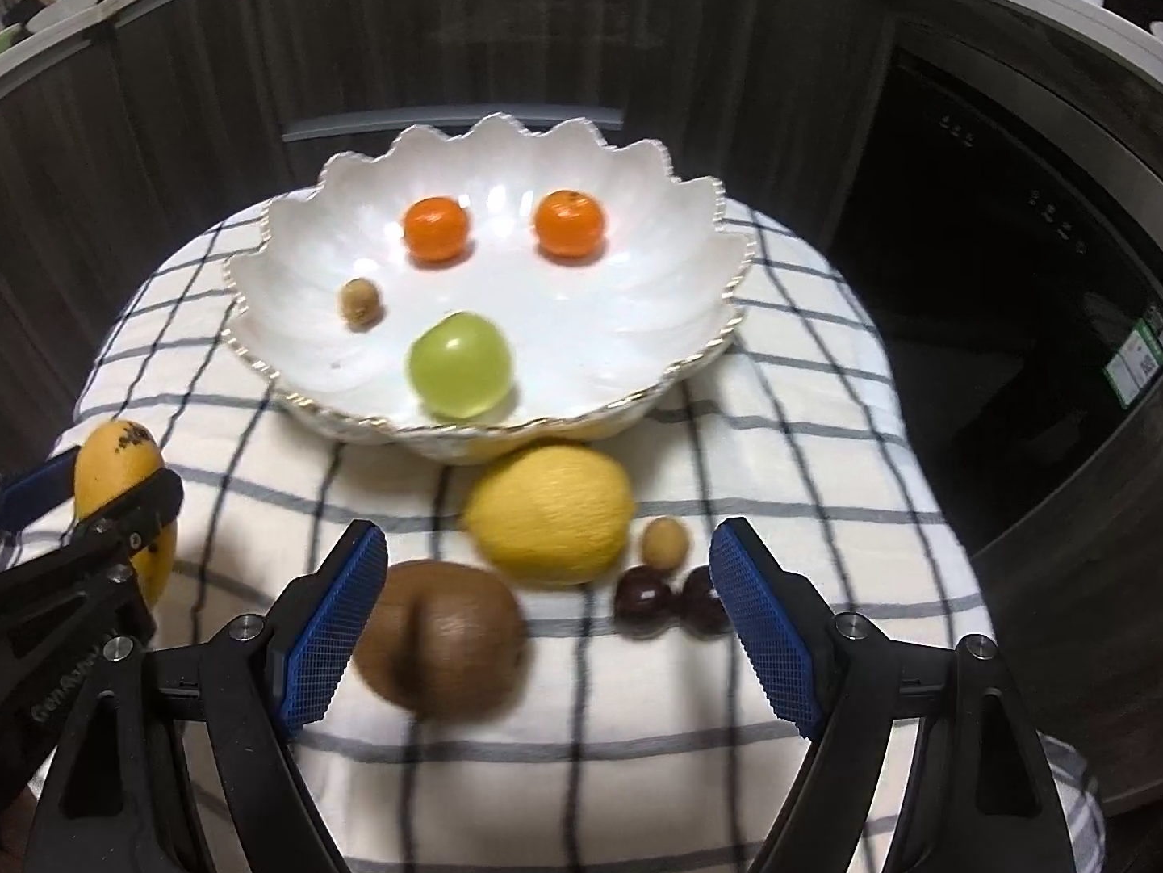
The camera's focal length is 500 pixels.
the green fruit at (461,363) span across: 5 centimeters
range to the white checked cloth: 15 centimeters
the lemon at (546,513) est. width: 6 centimeters
